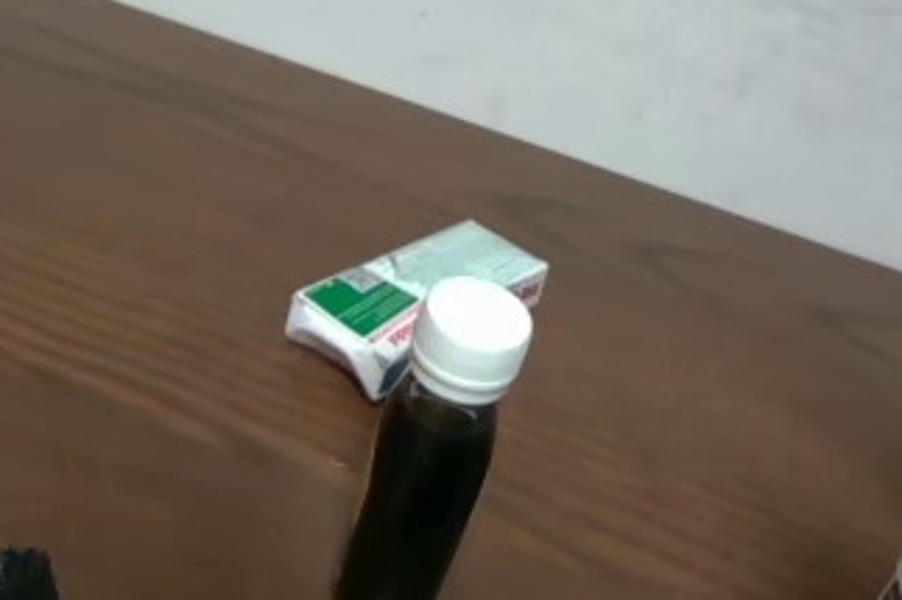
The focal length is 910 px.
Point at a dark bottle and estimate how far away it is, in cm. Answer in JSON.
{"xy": [473, 330], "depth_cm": 23.0}
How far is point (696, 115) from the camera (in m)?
0.59
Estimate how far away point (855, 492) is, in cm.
40.4
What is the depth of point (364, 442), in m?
0.34
